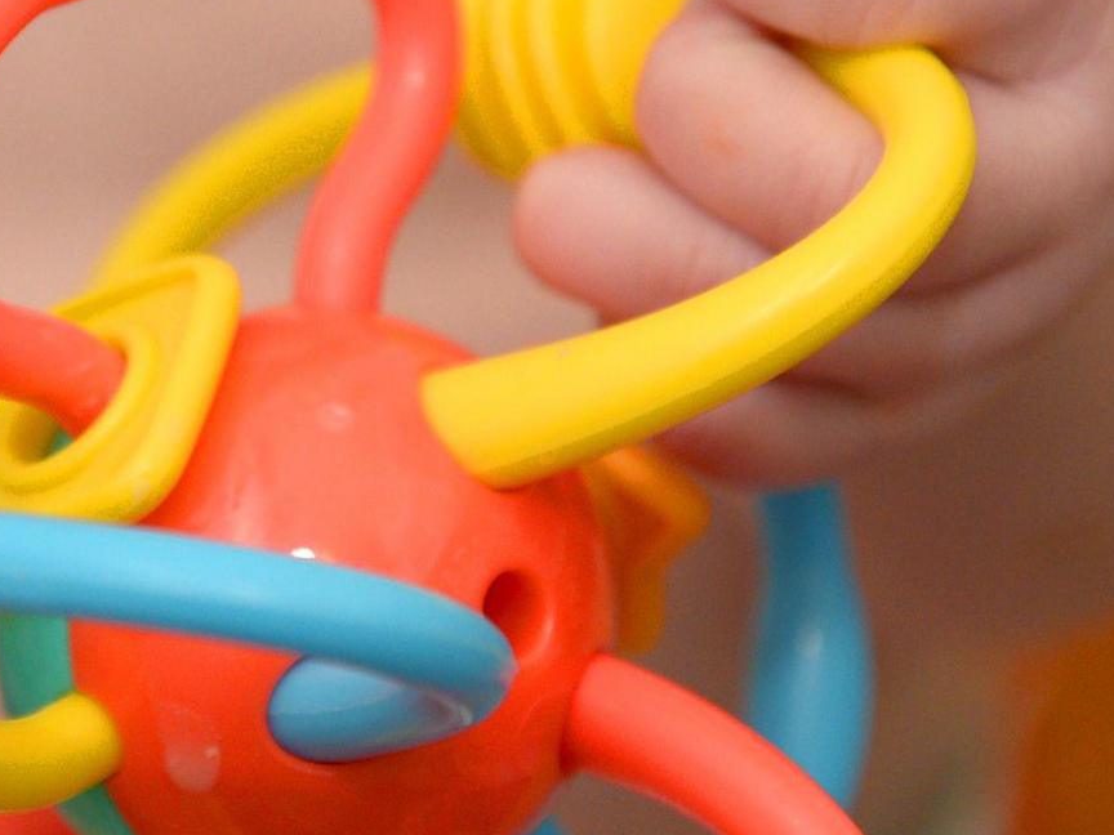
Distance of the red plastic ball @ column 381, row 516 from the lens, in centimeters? About 33.7 centimeters from the camera.
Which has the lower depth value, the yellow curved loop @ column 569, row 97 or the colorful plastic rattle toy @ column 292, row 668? The colorful plastic rattle toy sits closer.
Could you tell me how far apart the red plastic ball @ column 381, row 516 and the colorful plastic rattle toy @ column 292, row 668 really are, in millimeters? About 14 millimeters.
